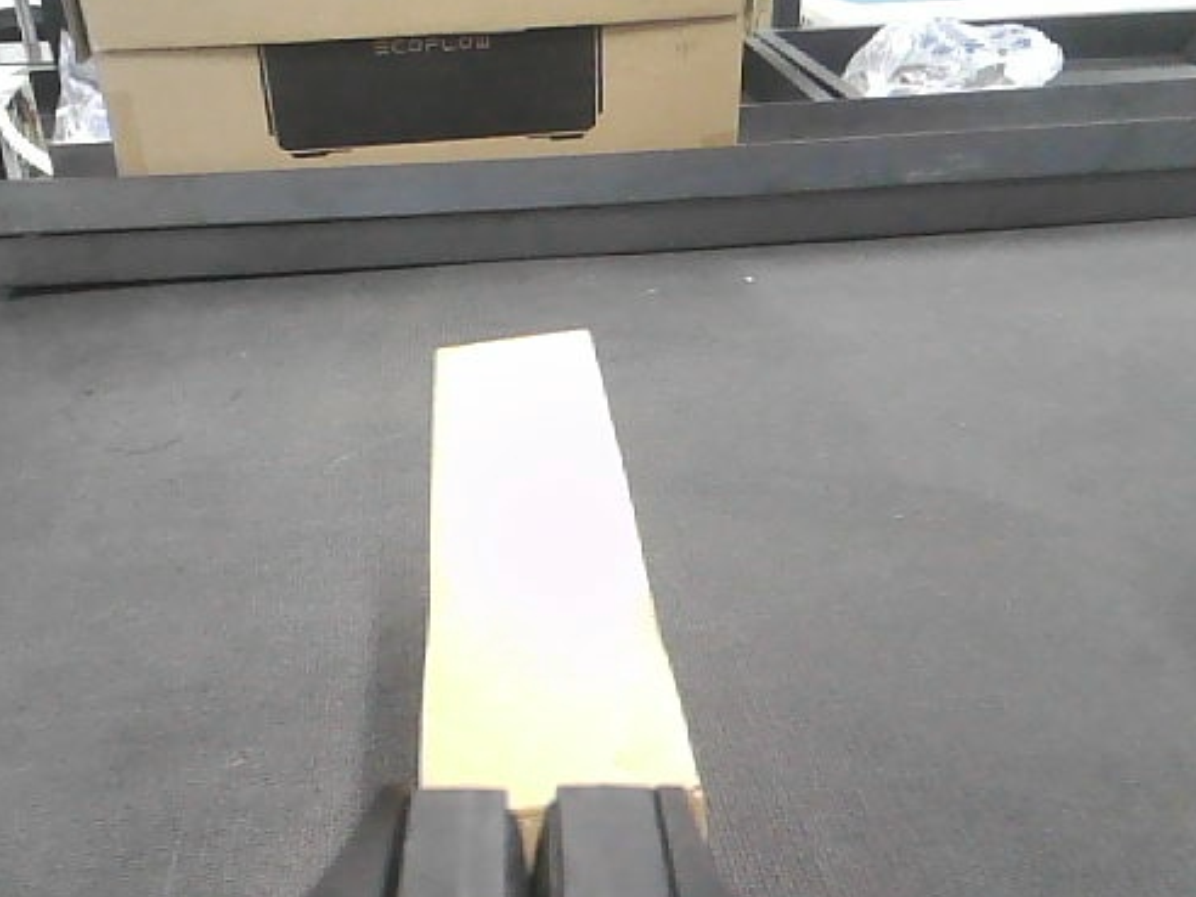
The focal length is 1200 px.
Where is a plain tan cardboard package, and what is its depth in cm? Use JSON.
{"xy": [178, 54], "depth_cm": 83.0}
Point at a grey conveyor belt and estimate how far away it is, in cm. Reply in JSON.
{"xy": [978, 509], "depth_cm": 58.6}
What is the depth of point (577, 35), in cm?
85.9
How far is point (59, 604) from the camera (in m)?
0.548
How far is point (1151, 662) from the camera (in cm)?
48.1
